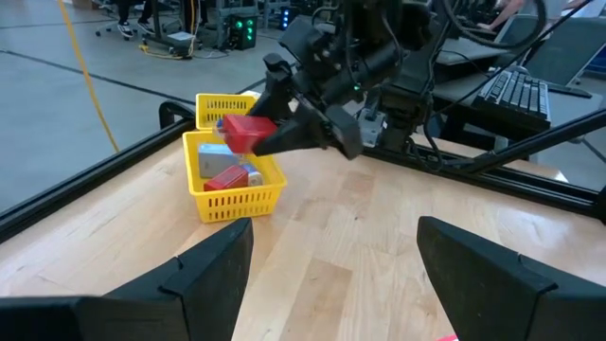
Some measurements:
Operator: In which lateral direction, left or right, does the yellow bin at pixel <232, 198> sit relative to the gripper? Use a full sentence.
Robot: With respect to the fingers, the yellow bin at pixel <232, 198> is located on the left.
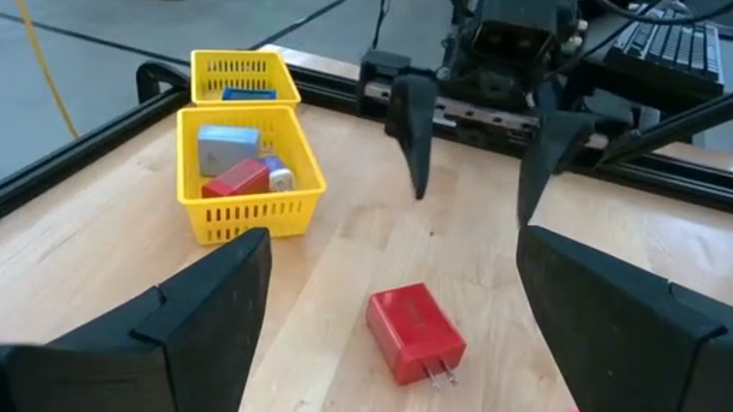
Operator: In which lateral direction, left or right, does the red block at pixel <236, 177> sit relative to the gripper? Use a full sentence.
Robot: With respect to the fingers, the red block at pixel <236, 177> is located on the left.
